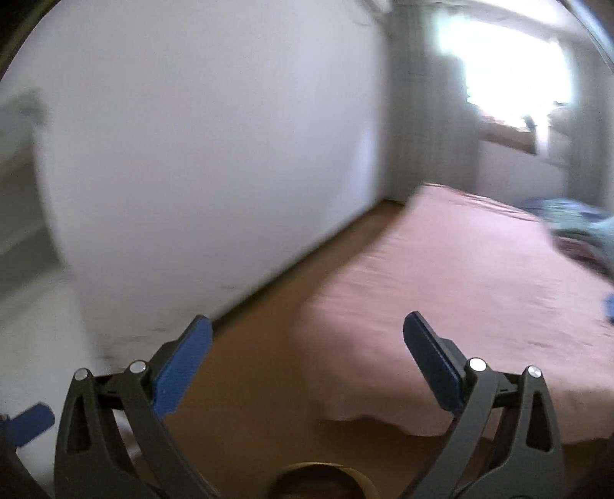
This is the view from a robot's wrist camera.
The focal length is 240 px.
The pink sheet at (441, 299) closer than 130 centimetres to the lens? Reply YES or NO.
YES.
Guess how far the white wall at (211, 154) is from the lens.
59.8 centimetres.
what is distance between the white wall at (211, 154) and the pink sheet at (441, 299)
74.4 centimetres.
Given pixel (155, 244) and pixel (263, 289), return the one farther from the camera.
Pixel (263, 289).
How far into the scene is pixel (450, 182), counting from the camera?
157.2 centimetres.
i need the depth for pixel (172, 233)
59.7 centimetres.
What's the distance to pixel (325, 93) from the camera position?
85.0 centimetres.
Is pixel (161, 282) set back farther from the camera than pixel (445, 132)? Reply YES or NO.
NO.
